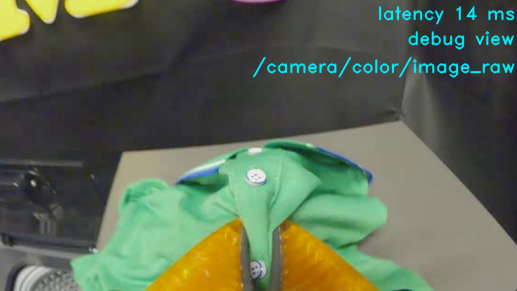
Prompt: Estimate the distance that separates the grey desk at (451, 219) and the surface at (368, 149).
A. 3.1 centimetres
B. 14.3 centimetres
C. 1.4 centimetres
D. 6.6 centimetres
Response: B

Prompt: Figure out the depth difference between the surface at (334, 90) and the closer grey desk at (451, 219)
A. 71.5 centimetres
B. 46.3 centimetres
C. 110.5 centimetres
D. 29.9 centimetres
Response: B

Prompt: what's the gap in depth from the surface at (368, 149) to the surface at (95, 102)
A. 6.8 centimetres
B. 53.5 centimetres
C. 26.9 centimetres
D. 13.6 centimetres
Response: C

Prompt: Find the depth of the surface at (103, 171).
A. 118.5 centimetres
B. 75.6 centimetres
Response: B

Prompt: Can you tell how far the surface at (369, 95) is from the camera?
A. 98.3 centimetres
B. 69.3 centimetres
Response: B

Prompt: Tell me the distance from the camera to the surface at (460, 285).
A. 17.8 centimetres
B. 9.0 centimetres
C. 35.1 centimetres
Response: A

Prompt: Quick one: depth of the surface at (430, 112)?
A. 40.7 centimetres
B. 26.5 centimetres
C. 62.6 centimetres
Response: C

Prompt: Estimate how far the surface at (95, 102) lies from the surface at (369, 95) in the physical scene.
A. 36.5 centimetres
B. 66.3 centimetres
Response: B

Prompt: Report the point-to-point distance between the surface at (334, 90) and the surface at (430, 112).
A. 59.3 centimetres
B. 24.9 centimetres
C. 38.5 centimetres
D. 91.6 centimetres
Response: B

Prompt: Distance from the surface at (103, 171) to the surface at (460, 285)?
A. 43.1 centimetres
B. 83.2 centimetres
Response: B

